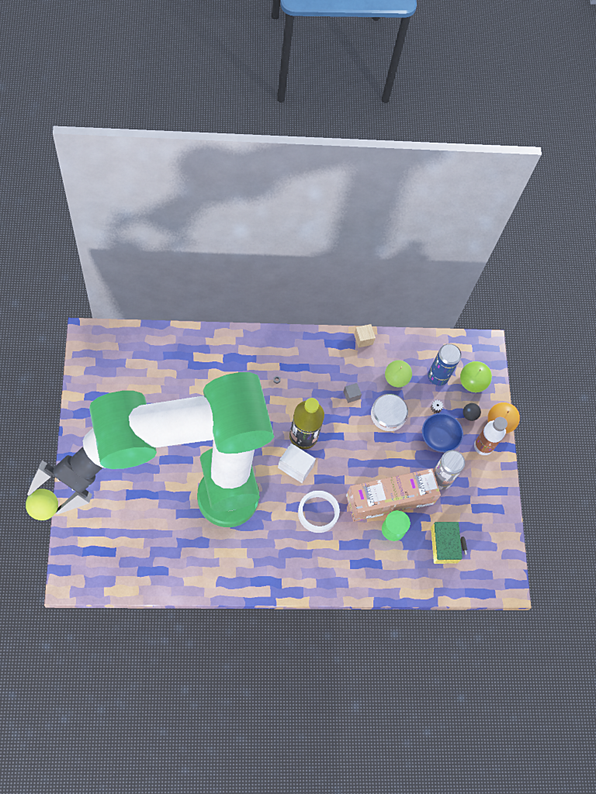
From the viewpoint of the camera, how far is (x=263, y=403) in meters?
1.841

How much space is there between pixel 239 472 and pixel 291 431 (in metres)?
0.334

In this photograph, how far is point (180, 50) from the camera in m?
3.736

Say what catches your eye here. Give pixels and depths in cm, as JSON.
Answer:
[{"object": "sponge", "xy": [446, 543], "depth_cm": 229.7}, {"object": "ball", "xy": [472, 412], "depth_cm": 242.6}]

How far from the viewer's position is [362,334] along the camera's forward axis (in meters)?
2.482

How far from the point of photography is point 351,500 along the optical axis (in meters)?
2.318

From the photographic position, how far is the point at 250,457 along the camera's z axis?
6.588 ft

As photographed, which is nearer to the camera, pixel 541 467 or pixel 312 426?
pixel 312 426

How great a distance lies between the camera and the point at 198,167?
7.750 feet

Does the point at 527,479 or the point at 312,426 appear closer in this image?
the point at 312,426

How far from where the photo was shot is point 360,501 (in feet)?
7.493

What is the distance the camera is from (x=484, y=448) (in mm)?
2393

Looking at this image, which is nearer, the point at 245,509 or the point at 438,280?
the point at 245,509

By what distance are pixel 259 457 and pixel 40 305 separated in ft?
4.117

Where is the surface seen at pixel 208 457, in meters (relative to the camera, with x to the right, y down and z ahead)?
(-0.189, 0.127, 2.172)

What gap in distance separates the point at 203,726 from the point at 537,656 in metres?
0.985

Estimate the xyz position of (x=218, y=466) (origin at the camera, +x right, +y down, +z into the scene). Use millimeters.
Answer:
(-158, 138, 2039)

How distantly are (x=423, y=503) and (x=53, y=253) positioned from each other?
1.658 metres
